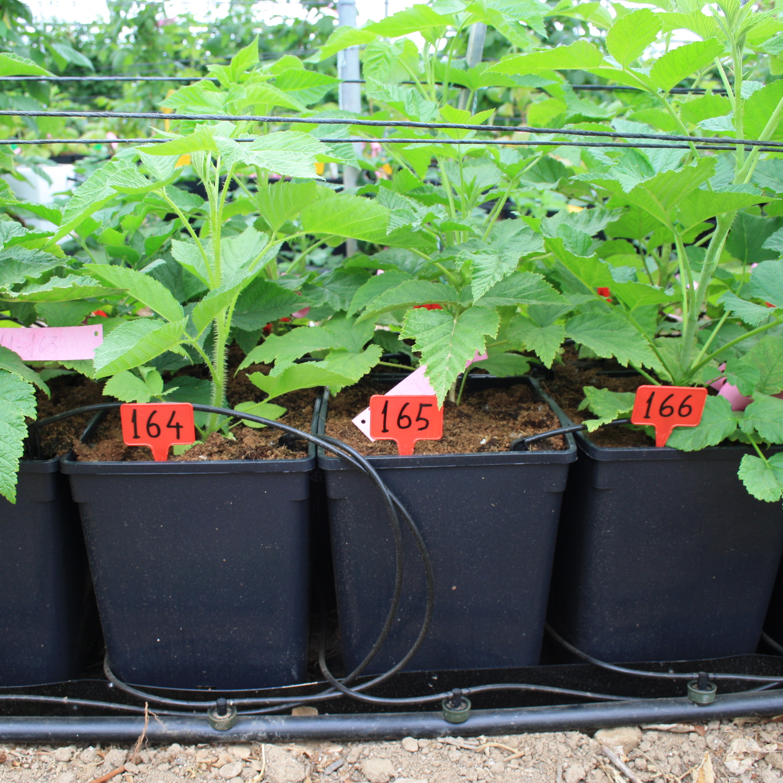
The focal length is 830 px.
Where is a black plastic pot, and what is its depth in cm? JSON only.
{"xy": [462, 546], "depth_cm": 68.0}
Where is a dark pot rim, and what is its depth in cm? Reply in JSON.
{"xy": [460, 458], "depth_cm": 64.6}
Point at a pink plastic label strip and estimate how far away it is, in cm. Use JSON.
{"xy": [16, 341], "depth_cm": 67.0}
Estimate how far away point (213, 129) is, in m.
0.582
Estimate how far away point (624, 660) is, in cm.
73.5
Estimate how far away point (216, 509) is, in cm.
65.4
